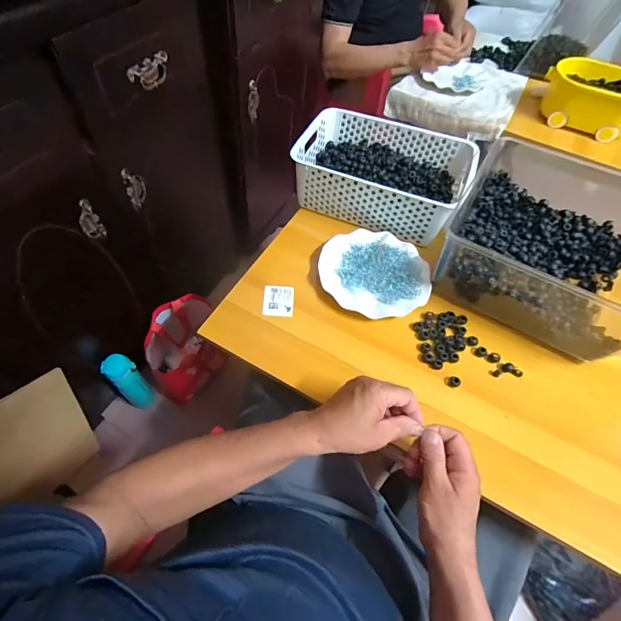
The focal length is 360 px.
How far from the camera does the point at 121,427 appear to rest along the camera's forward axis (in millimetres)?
953

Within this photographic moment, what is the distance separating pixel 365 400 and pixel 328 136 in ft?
1.929

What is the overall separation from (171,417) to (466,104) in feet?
3.873

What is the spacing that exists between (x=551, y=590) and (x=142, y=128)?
1.245m

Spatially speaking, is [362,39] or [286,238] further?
[362,39]

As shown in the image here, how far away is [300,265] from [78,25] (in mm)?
471

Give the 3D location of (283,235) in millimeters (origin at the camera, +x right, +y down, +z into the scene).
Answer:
(-54, -142, 678)

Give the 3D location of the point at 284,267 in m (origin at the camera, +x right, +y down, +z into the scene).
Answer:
(-0.049, -0.076, 0.636)

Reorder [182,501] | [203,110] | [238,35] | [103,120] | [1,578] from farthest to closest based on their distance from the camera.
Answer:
[203,110] > [238,35] > [103,120] > [182,501] > [1,578]

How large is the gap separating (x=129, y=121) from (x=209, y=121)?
21.1 centimetres

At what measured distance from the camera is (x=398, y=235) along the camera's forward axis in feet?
2.214

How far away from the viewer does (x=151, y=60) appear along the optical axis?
56.3 cm

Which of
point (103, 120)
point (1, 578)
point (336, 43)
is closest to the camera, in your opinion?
point (1, 578)

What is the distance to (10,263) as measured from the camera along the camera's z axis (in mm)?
540

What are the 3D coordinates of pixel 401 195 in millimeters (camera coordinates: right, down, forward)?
(149, -193, 613)

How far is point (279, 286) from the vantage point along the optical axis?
2.006 feet

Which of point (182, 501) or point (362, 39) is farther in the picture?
point (362, 39)

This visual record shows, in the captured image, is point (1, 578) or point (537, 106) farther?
point (537, 106)

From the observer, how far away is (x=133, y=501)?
34.9cm

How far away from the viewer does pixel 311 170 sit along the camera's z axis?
640 mm

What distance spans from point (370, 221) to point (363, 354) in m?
0.268

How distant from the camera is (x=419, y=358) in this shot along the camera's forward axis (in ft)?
1.849

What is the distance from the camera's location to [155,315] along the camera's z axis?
0.865m
